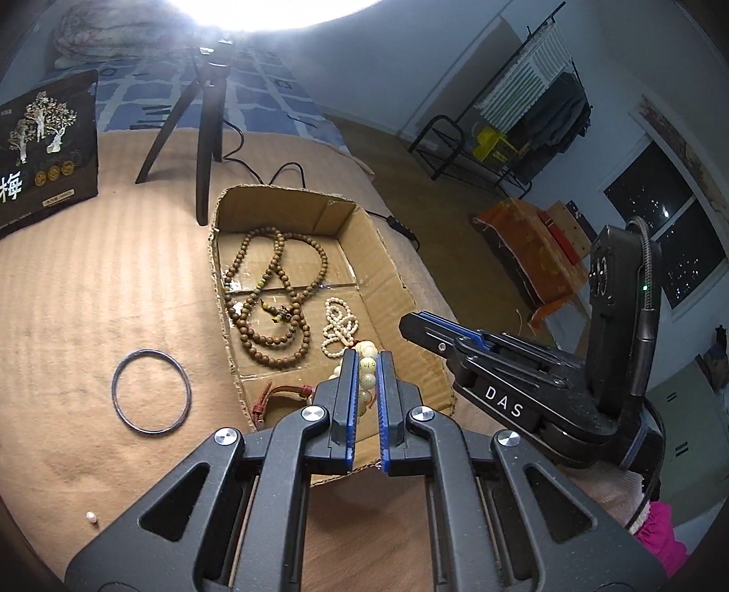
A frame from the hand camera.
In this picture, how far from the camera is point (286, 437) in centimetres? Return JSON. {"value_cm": 6.6}
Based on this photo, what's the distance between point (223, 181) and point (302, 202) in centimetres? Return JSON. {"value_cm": 13.6}
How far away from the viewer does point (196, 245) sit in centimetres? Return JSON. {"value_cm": 25.7}
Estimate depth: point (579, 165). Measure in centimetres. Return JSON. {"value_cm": 202.5}
